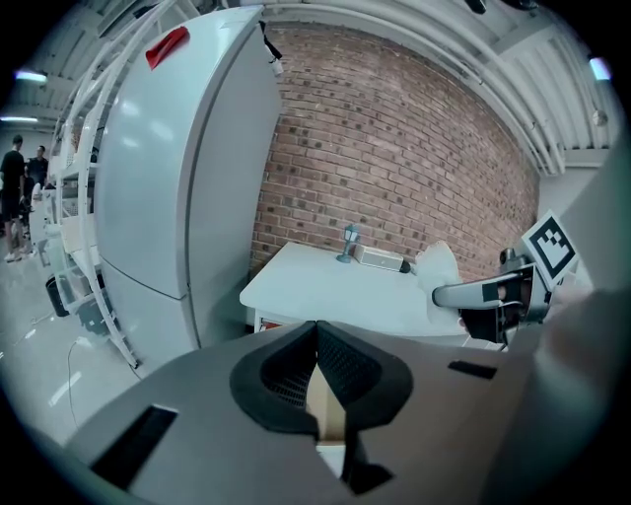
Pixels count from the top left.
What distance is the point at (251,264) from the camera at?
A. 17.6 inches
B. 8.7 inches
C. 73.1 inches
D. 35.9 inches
D.
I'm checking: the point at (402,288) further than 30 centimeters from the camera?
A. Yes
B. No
A.
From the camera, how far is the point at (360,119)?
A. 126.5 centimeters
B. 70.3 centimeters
B.
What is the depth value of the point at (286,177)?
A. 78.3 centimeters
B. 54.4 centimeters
A.
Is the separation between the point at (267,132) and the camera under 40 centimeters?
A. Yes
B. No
B.
